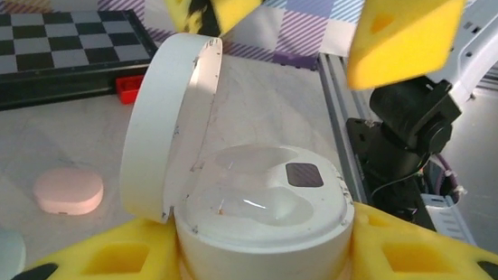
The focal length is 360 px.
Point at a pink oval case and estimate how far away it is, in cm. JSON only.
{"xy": [69, 191], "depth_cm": 32.7}
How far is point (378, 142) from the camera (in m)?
0.43
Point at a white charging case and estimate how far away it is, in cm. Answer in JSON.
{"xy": [267, 222], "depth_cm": 6.7}
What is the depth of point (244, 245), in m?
0.06
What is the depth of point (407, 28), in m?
0.09
